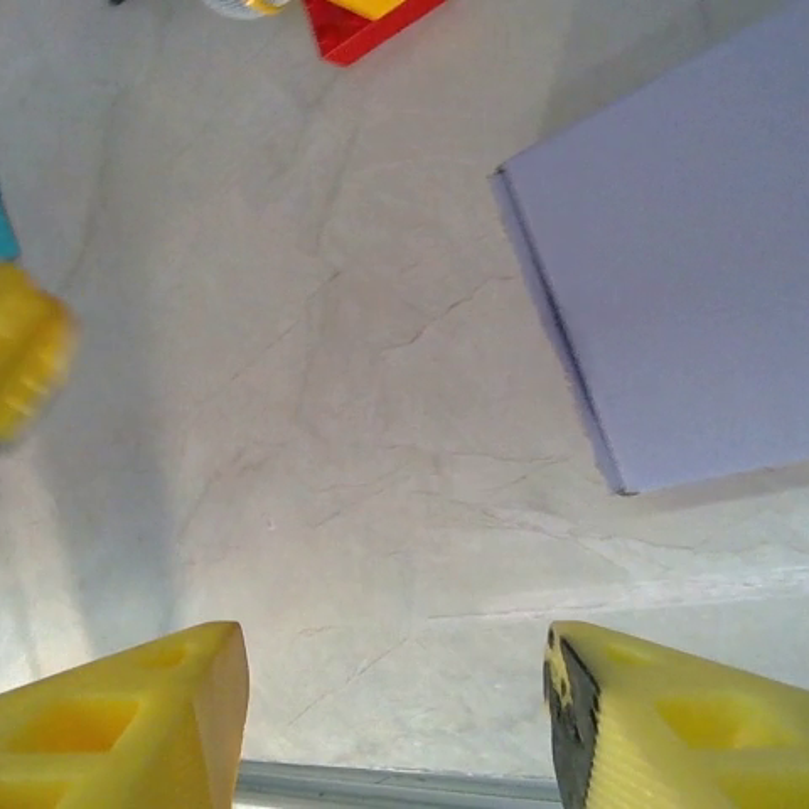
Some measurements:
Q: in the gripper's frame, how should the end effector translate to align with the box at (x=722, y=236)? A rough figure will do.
Right: 105 mm and up: 29 mm
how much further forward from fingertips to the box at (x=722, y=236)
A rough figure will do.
144 mm
